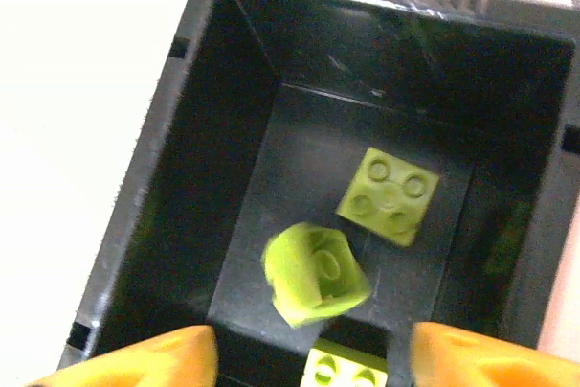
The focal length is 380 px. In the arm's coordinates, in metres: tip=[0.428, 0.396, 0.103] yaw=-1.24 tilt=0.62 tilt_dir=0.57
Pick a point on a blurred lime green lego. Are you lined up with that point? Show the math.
Blurred lime green lego: at (315, 276)
Where the gripper would land, going straight down: (334, 314)
Gap right in the image ≈ -0.006 m
Gap up in the image ≈ 0.015 m
Image right, in the arm's axes = (cos(yaw), sin(yaw)) = (cos(-1.24), sin(-1.24)) = (0.325, -0.946)
Image up, in the arm's axes = (-sin(yaw), cos(yaw)) = (0.946, 0.325)
Move = gap right · image right + gap up · image up = -0.006 · (0.325, -0.946) + 0.015 · (0.946, 0.325) = (0.012, 0.011) m
Goal = tip + move = (0.428, 0.396) + (0.012, 0.011) = (0.440, 0.407) m
Distance to move = √(0.012² + 0.011²) = 0.016 m
Lined up (within 0.02 m)? 0.016 < 0.02, so yes
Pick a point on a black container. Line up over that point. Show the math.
Black container: at (154, 180)
Where the gripper would land, going straight down: (334, 314)
Gap right in the image ≈ -0.047 m
Gap up in the image ≈ 0.044 m
Image right, in the arm's axes = (cos(yaw), sin(yaw)) = (cos(-1.24), sin(-1.24)) = (0.325, -0.946)
Image up, in the arm's axes = (-sin(yaw), cos(yaw)) = (0.946, 0.325)
Move = gap right · image right + gap up · image up = -0.047 · (0.325, -0.946) + 0.044 · (0.946, 0.325) = (0.026, 0.059) m
Goal = tip + move = (0.428, 0.396) + (0.026, 0.059) = (0.454, 0.455) m
Distance to move = √(0.026² + 0.059²) = 0.064 m
Lined up to begin with (within 0.02 m)? 0.064 ≥ 0.02, so no
